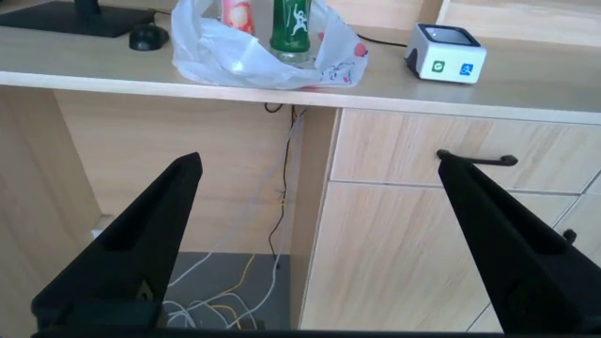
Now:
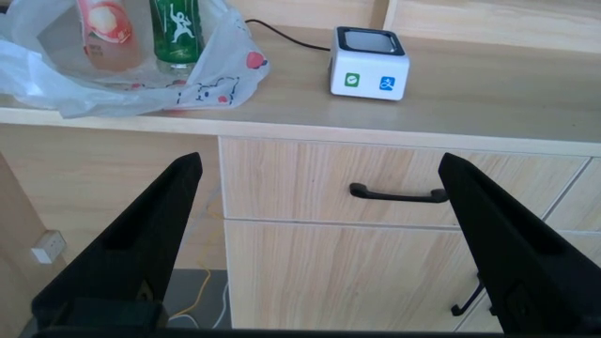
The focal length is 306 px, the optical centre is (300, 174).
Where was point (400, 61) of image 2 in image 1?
[478, 51]
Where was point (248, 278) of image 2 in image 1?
[334, 237]
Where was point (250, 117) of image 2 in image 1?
[369, 93]
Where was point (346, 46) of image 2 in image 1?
[432, 39]
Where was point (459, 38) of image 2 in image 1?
[495, 35]
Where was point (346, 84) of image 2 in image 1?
[433, 69]
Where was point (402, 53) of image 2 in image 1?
[478, 44]
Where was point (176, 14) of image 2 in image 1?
[297, 12]
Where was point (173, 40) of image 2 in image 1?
[292, 33]
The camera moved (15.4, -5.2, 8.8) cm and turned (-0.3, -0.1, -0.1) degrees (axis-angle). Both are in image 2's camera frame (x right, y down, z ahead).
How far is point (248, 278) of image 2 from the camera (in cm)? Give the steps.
Match in image 1: (334, 237)
Lens distortion: small
Without the rotation = (334, 237) rotated by (0.3, 0.1, 0.1) degrees = (334, 235)
Shift in x = 334 − 248 = 86 px
Pixels from centre = 334 − 300 = 34 px
Depth = (focal length × move right − pixels from centre × move ahead) / shift = (306 × 15.4 − 34 × 8.8) / 86 = (4712.4 − 299.2) / 86 = 4413.2 / 86 = 51.3 cm
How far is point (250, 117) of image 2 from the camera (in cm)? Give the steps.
Match in image 1: (369, 93)
Lens distortion: small
Without the rotation = (369, 93) rotated by (0.3, 0.1, 0.1) degrees = (370, 91)
Shift in x = 370 − 250 = 120 px
Pixels from centre = 370 − 300 = 70 px
Depth = (focal length × move right − pixels from centre × move ahead) / shift = (306 × 15.4 − 70 × 8.8) / 120 = (4712.4 − 616) / 120 = 4096.4 / 120 = 34.1 cm
